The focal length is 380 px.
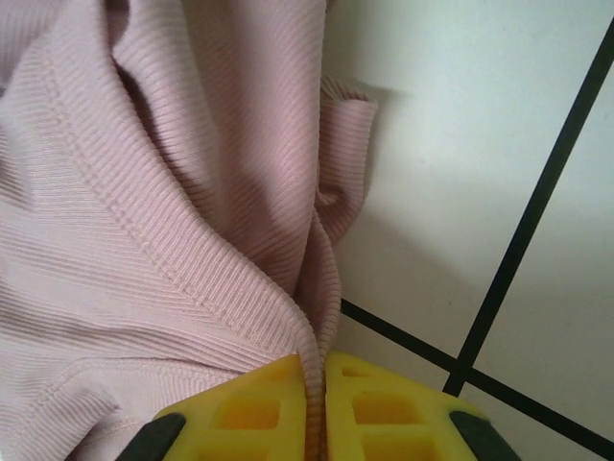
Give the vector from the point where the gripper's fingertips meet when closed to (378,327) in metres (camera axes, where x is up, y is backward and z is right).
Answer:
(0.008, -0.016, 0.019)

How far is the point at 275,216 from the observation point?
101 mm

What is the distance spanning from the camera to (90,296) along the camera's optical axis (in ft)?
0.353

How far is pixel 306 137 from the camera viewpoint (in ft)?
0.312

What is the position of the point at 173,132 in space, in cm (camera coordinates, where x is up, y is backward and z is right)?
(2.3, -8.4, -3.0)

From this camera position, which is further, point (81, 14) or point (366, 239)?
point (366, 239)

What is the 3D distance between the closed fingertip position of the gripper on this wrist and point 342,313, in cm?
2.5

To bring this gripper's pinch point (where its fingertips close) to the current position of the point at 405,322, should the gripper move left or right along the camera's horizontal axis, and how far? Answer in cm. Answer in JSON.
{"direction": "right", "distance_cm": 2.5}

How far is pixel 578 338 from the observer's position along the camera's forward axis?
0.086 metres

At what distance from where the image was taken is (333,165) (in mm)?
111

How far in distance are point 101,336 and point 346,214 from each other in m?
0.084

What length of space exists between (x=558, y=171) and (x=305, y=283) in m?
0.071

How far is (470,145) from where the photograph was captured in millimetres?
102

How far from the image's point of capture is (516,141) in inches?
3.80

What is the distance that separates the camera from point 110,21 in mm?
78

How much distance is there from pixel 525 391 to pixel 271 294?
0.065m

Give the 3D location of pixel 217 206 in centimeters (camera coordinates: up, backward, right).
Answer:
(0.7, -9.6, -2.3)

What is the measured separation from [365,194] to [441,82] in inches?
1.51

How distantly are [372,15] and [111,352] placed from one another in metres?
0.132

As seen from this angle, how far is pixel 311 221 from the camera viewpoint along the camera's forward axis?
10.8 cm

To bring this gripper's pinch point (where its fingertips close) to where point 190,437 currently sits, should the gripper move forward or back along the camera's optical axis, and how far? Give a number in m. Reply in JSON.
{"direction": "back", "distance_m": 0.035}

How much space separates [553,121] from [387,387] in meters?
0.076

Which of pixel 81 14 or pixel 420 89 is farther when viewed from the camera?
pixel 420 89

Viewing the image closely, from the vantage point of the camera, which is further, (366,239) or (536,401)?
(366,239)

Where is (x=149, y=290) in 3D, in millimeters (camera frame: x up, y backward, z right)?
(-14, -96, -40)
